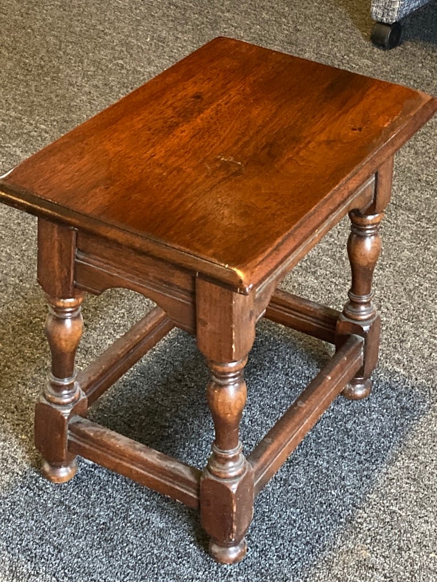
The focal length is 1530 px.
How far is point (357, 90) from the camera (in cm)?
183.4
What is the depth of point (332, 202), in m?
1.647
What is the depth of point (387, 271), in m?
2.261
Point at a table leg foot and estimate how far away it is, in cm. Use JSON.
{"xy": [227, 552], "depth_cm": 176.6}
